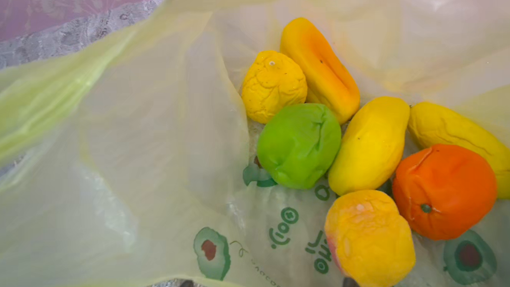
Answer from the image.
how far apart the green fruit @ 298,145 and the orange-yellow fruit @ 368,230
(in cm)
7.7
how wide would u say the green fruit @ 298,145 is
(in cm)
7.5
Find the true width of the orange-yellow fruit @ 368,230. (in cm)
5.5
Order the green fruit @ 298,145 and the orange-yellow fruit @ 368,230 by distance to the camera: which is closest?
orange-yellow fruit
